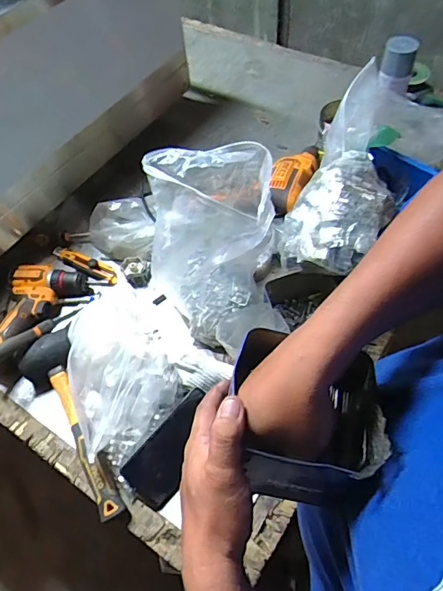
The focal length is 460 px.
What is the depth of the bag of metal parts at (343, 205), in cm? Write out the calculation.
Opposite edges: (368, 152), (284, 267)
Actual span parallel to the image plane ≈ 23.4 cm
Apparent span = √((368 − 284)² + (267 − 152)²) = 142 px
Distance = focal length × actual span / apparent span = 460 × 23.4 / 142 = 75.8 cm
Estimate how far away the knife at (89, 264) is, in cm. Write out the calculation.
Opposite edges: (53, 250), (117, 280)
Actual span parallel to the image plane ≈ 14.2 cm
Apparent span = √((117 − 53)² + (280 − 250)²) = 71 px
Distance = focal length × actual span / apparent span = 460 × 14.2 / 71 = 92.0 cm
